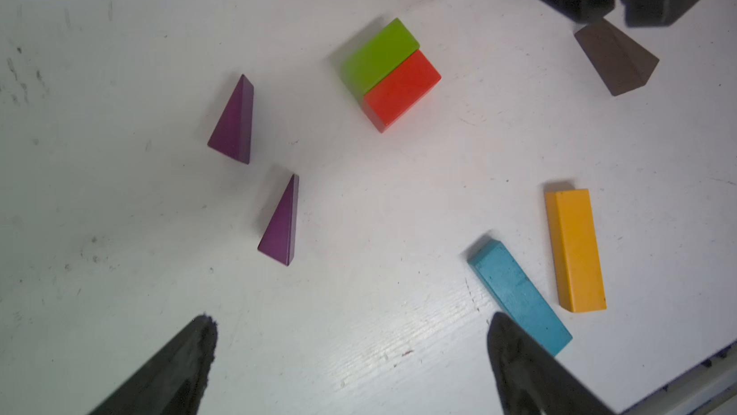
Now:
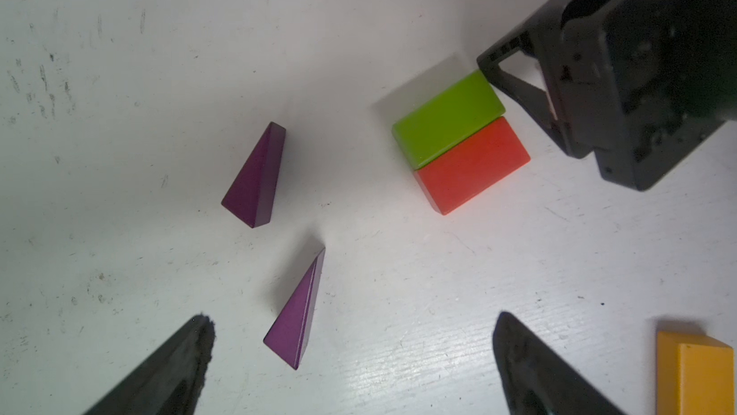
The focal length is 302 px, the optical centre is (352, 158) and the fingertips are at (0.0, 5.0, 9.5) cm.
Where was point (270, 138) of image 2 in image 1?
[243, 87]
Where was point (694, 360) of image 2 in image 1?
[566, 204]
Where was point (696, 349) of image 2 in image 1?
[566, 195]
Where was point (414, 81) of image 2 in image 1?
[352, 38]
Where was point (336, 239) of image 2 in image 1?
[306, 168]
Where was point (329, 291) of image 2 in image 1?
[306, 211]
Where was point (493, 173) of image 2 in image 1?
[416, 93]
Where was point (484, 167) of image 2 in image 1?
[409, 89]
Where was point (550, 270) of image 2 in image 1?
[469, 163]
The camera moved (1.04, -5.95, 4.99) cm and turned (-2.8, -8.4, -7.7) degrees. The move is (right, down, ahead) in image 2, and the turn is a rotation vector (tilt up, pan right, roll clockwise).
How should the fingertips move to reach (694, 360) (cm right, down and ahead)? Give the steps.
Same point in image 1: (566, 204)
Lens distortion: small
With the camera's turn undone = (566, 204) rotated by (2.8, 8.4, 7.7) degrees = (630, 228)
Disparity in y = 228 - 360 = -132 px
Pixels from centre = 228 - 158 = 70 px
Depth = (focal length * move down - pixels from centre * move ahead) / disparity = (302 * (-5.95) - 70 * 4.99) / (-132) = (-1796.9 - 349.3) / (-132) = -2146.2 / (-132) = 16.3 cm
Right of the camera ~ 18.5 cm
Down from the camera ~ 10.2 cm
Offset = (right, down, depth) - fingertips = (18.5, 10.2, 16.3) - (0.0, 5.0, 9.5) = (18.5, 5.2, 6.8) cm
Is that point where the fingertips would close? no
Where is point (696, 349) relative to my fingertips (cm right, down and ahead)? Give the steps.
Same point in image 1: (566, 195)
Lens distortion: small
With the camera's turn undone = (566, 195) rotated by (2.8, 8.4, 7.7) degrees = (631, 219)
Disparity in y = 219 - 349 = -130 px
Pixels from centre = 219 - 158 = 61 px
Depth = (focal length * move down - pixels from centre * move ahead) / disparity = (302 * (-5.95) - 61 * 4.99) / (-130) = (-1796.9 - 304.39) / (-130) = -2101.29 / (-130) = 16.2 cm
Right of the camera ~ 18.5 cm
Down from the camera ~ 9.6 cm
Offset = (right, down, depth) - fingertips = (18.5, 9.6, 16.2) - (0.0, 5.0, 9.5) = (18.5, 4.6, 6.7) cm
Is that point where the fingertips would close? no
